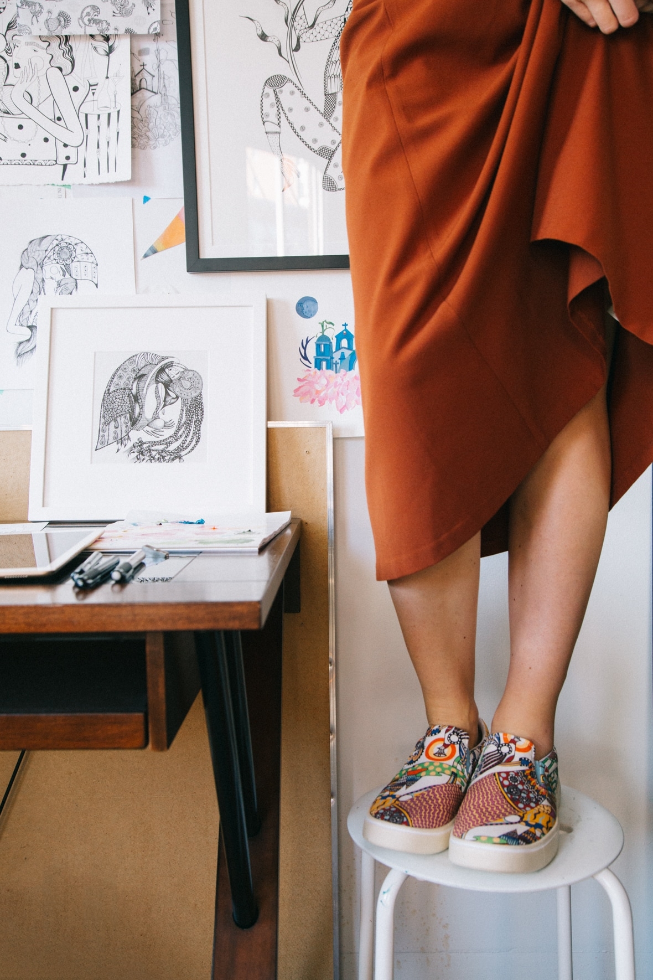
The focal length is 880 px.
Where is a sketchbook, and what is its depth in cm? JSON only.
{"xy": [192, 534], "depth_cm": 113.5}
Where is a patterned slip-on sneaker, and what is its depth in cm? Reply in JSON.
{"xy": [425, 793], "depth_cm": 100.7}
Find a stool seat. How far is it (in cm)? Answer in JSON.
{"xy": [566, 868], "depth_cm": 94.9}
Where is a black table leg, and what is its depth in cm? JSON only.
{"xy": [227, 772], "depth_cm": 98.9}
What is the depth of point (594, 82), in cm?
103.8
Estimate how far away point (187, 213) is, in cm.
151.2
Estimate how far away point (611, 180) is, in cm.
102.9
